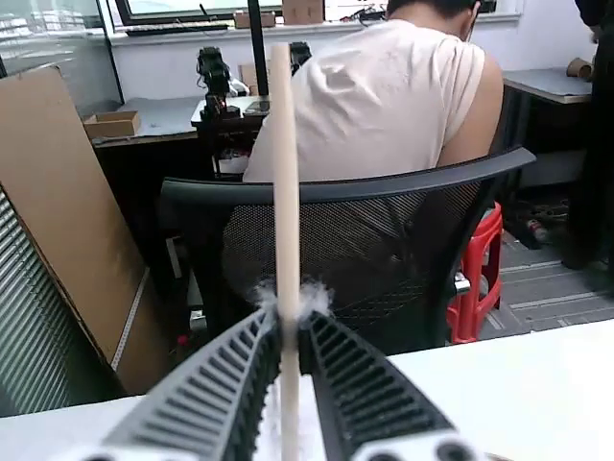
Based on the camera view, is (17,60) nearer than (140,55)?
Yes

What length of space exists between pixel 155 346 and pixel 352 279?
3.582ft

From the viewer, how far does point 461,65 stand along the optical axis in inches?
26.64

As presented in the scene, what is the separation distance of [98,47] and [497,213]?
5.416ft

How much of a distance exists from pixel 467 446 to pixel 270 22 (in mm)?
2237

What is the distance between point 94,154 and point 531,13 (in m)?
2.10

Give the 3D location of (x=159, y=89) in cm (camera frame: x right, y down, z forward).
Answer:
(-67.1, -64.2, 197.4)

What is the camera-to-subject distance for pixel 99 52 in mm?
1726

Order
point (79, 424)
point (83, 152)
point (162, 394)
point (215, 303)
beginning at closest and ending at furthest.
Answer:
point (162, 394)
point (79, 424)
point (215, 303)
point (83, 152)

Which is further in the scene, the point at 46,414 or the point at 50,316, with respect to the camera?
the point at 50,316

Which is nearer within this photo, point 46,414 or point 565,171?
point 46,414

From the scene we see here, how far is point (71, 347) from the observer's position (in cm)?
107.1

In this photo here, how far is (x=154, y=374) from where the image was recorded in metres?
1.51

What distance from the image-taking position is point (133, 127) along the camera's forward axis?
1474 mm

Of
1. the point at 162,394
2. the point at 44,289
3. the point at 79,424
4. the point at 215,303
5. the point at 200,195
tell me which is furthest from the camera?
the point at 44,289

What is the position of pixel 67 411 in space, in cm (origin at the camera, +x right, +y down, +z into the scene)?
(-25.1, 18.9, 45.5)

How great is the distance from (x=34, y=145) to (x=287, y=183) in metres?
1.10

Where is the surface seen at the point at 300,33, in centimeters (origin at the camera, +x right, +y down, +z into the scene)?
(-3.2, -95.1, 208.7)

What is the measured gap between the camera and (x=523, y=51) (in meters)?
2.22

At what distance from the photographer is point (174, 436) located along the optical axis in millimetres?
80

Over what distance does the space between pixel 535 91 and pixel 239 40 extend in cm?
134.6

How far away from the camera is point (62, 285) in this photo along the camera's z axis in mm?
1036

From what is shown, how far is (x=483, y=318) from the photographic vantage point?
163.1 cm
